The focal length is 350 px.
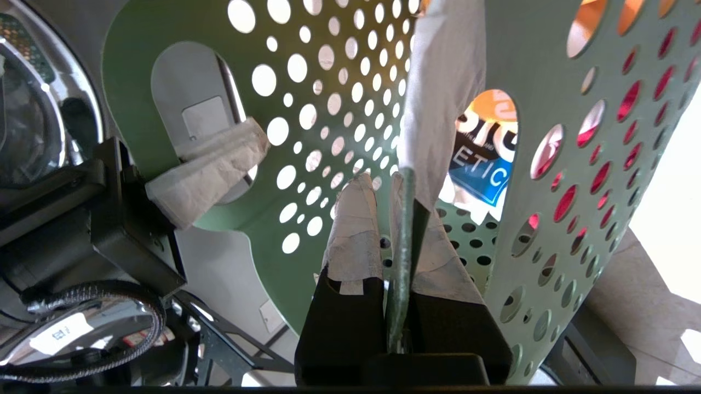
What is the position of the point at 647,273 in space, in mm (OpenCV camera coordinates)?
(403, 102, 469)

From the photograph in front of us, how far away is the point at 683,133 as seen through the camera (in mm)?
378

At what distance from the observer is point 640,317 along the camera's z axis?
504 mm

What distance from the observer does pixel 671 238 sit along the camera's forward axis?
0.430 m

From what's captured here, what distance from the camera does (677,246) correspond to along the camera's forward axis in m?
0.430

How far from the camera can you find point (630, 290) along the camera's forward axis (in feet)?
1.625

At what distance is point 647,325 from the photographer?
19.79 inches

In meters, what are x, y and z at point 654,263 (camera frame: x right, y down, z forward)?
(0.401, 0.085, 0.457)

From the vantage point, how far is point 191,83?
0.825 m

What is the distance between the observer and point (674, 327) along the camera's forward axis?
479 mm

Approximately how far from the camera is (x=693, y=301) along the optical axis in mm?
449

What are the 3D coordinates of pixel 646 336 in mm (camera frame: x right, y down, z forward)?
(438, 204, 512)
